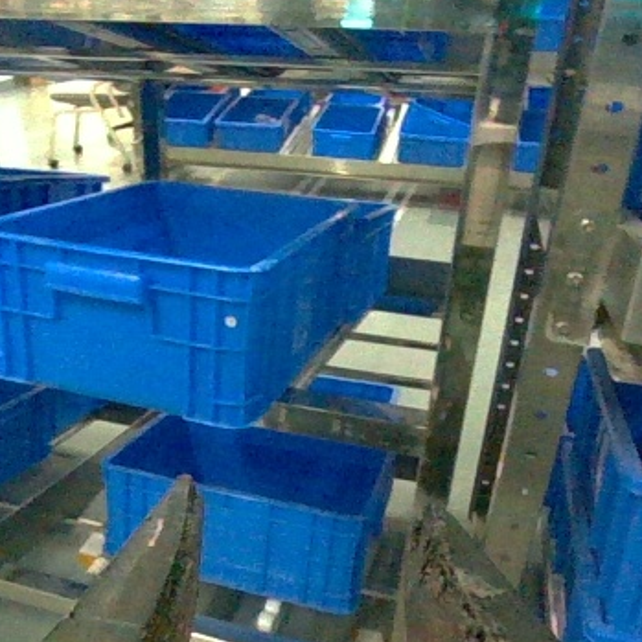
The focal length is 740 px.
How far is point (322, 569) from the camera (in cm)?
109.4
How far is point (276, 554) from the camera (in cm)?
111.0
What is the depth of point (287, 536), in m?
1.090
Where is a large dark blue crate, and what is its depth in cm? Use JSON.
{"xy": [321, 536], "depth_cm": 107.2}
